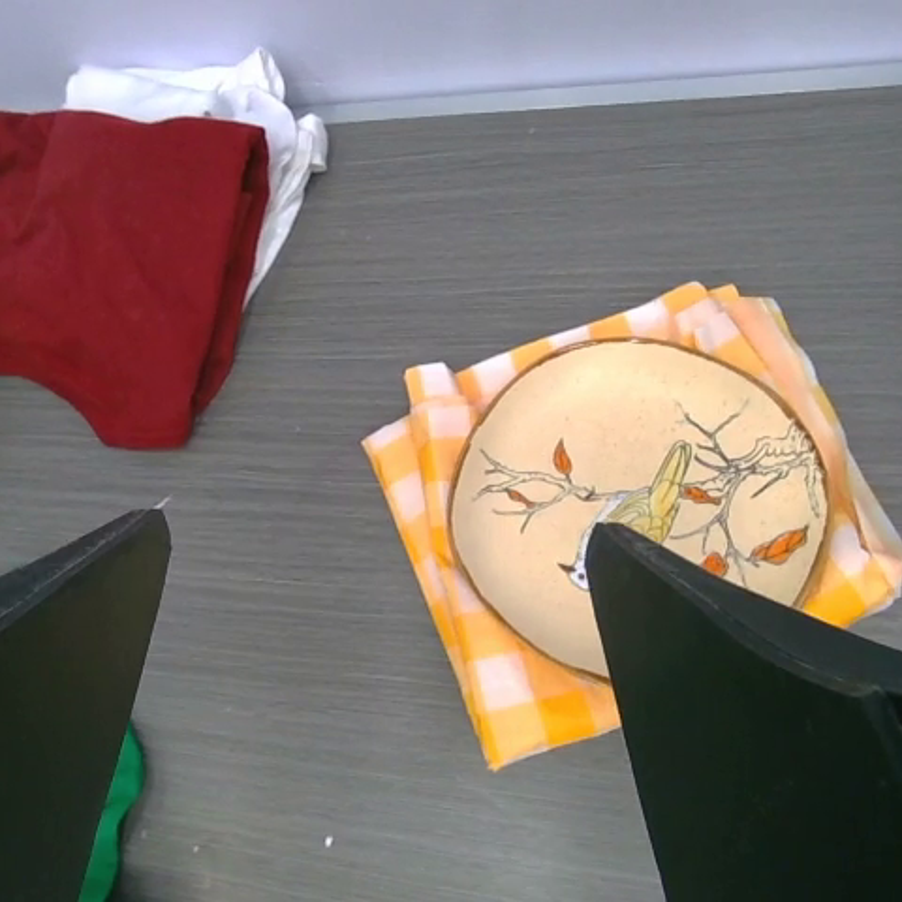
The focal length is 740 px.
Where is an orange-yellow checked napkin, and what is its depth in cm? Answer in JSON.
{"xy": [506, 639], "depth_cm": 39.3}
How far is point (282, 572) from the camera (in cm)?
46.9
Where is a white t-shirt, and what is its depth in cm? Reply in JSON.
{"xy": [224, 98], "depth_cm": 54.9}
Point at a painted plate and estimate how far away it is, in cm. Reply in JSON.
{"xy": [639, 498], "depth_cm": 41.4}
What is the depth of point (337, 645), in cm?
44.5
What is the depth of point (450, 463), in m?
0.434
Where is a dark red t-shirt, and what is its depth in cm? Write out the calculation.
Location: (111, 265)
Endpoints: (70, 403), (129, 122)
Size in the image = sqrt((129 - 70)**2 + (403 - 122)**2) = 287 px
Actual size ~ 20.5 cm
Depth = focal length * actual size / size in the image = 740 * 20.5 / 287 = 52.9 cm
